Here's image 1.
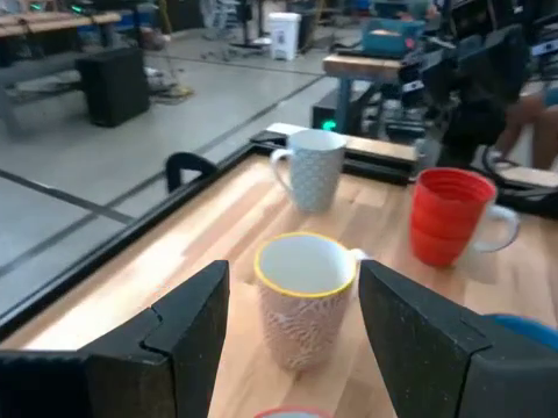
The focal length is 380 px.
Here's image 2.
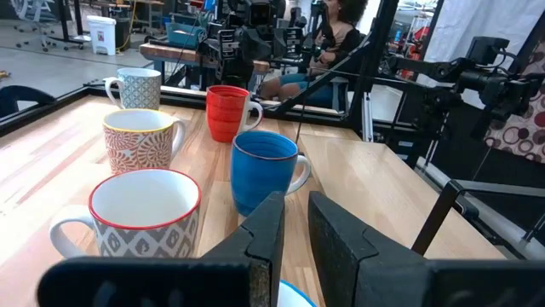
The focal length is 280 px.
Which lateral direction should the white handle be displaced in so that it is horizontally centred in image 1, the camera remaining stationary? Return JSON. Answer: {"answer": "left"}
